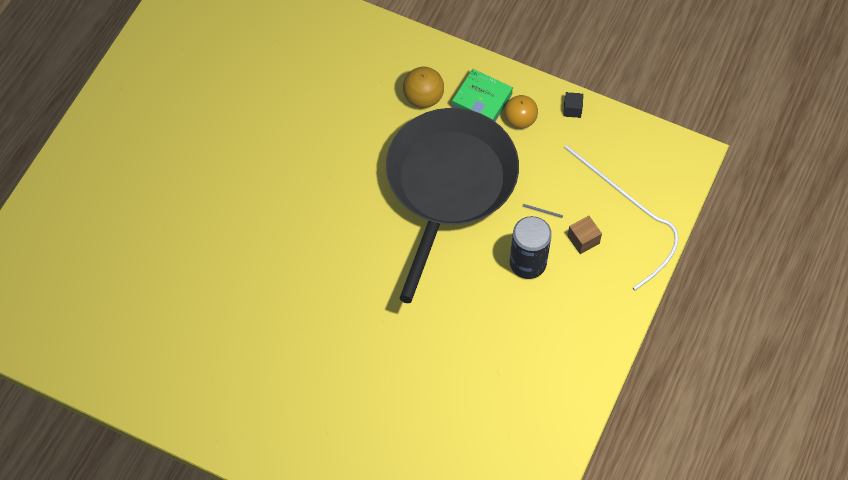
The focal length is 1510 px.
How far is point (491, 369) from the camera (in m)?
2.588
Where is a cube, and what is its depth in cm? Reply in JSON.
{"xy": [573, 105], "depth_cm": 278.2}
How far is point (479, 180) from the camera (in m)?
2.746
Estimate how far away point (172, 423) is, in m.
2.546
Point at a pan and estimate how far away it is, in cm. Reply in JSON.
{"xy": [449, 173], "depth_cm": 275.3}
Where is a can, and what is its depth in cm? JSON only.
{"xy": [530, 247], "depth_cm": 255.5}
